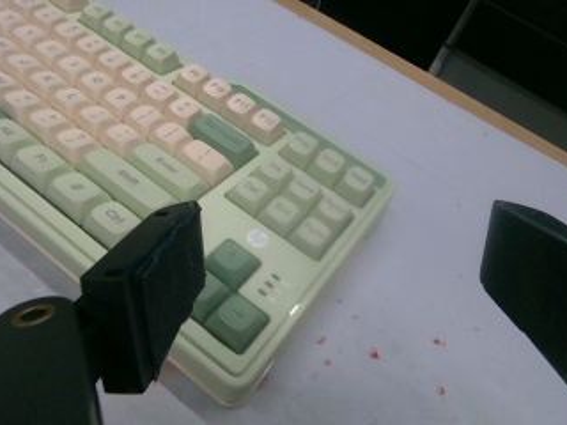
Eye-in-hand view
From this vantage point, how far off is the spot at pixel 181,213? 9.1 centimeters.
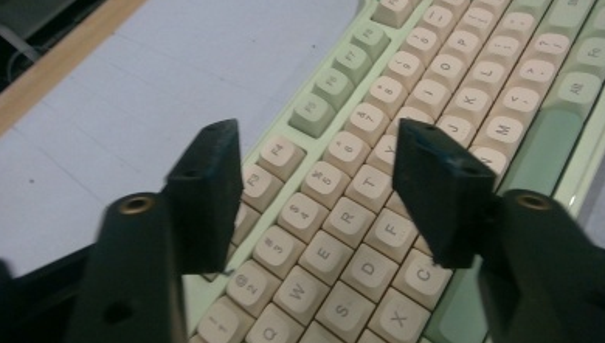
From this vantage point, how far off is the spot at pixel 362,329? 13.0 centimeters.
